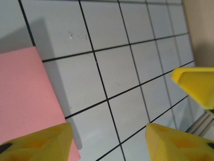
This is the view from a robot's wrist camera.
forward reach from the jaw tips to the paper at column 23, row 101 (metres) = 0.090
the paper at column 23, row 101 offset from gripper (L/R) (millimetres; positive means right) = -124
